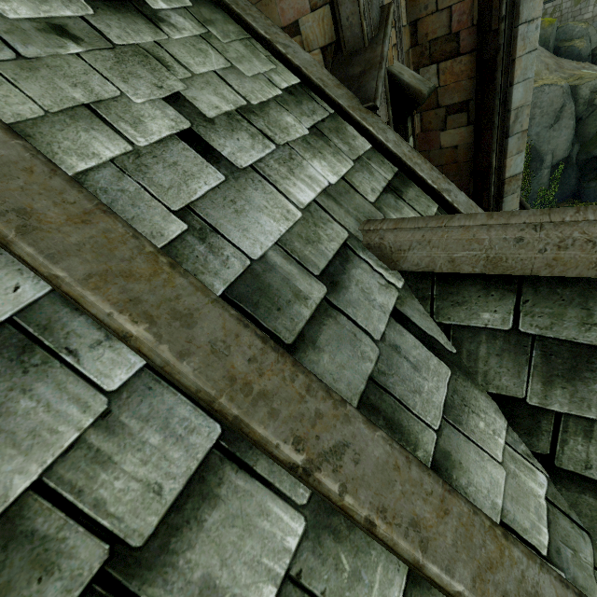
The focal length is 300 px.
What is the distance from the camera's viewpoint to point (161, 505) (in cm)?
157

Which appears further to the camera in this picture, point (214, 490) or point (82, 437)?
point (214, 490)

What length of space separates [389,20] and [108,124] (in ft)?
14.8

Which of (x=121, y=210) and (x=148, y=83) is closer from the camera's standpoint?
(x=121, y=210)

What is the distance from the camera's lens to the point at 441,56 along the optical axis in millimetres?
6566

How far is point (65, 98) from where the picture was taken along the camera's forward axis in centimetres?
239

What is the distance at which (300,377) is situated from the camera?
2.09 m

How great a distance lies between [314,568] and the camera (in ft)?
5.72

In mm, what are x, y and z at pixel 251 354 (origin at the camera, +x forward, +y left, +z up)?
(2002, 316, -378)

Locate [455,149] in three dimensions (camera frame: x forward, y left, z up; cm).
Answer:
(755, -398, 376)

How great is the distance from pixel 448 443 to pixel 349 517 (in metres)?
1.20

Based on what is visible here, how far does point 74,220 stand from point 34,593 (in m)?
1.87

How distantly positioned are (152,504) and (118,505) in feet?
0.52

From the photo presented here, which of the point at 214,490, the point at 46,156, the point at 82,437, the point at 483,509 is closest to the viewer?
the point at 82,437

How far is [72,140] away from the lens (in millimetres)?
2260

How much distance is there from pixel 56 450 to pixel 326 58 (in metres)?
6.39

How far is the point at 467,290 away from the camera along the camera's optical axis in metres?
2.94

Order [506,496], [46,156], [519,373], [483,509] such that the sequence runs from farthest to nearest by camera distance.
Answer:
[519,373] → [506,496] → [483,509] → [46,156]

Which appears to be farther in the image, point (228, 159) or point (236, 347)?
point (228, 159)

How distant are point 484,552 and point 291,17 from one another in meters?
7.33

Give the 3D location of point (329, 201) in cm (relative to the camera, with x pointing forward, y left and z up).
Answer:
(331, -35, 108)

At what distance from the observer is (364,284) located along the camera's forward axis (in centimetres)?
297

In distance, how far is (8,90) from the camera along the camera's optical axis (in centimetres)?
221
